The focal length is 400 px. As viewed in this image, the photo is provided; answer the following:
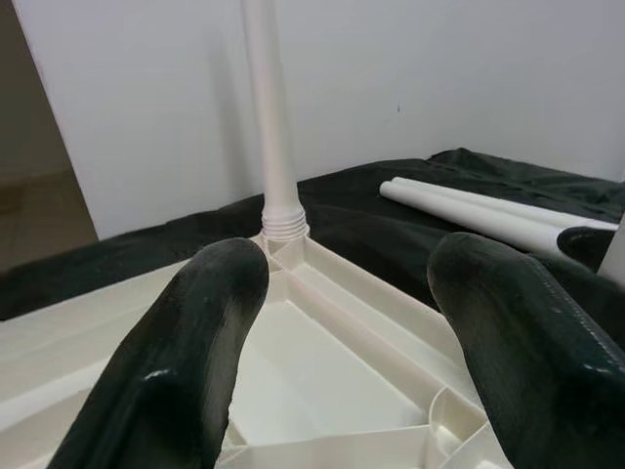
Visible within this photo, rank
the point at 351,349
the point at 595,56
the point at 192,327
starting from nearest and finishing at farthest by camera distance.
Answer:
the point at 192,327, the point at 351,349, the point at 595,56

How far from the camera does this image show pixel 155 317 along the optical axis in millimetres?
65

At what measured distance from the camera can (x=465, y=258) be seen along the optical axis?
3.47 inches

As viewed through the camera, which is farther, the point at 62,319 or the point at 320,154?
the point at 320,154

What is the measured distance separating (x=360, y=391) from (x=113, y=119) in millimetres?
369

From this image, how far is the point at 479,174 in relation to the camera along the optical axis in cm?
61.2

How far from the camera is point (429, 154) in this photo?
2.254 ft

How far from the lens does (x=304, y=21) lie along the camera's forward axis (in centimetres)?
48.9

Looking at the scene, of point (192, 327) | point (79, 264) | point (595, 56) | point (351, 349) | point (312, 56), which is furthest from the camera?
point (595, 56)

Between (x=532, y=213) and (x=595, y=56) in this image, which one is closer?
(x=532, y=213)

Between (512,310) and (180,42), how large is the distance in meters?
0.462

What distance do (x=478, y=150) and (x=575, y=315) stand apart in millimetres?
760

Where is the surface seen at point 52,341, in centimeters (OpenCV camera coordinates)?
(-18.4, 7.5, 27.4)

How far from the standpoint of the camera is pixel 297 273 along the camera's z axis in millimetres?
359

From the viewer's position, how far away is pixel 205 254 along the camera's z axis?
86 millimetres

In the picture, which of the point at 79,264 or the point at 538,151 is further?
the point at 538,151

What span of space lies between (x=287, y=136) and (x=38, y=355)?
261mm

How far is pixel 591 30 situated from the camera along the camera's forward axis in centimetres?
80.4

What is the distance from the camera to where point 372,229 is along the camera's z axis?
1.426 ft

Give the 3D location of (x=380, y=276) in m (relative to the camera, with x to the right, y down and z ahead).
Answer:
(0.059, 0.040, 0.370)

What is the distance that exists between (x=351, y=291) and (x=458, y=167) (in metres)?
0.408

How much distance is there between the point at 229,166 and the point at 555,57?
70.2 centimetres

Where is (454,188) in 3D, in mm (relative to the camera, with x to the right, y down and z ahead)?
(188, -61, 545)
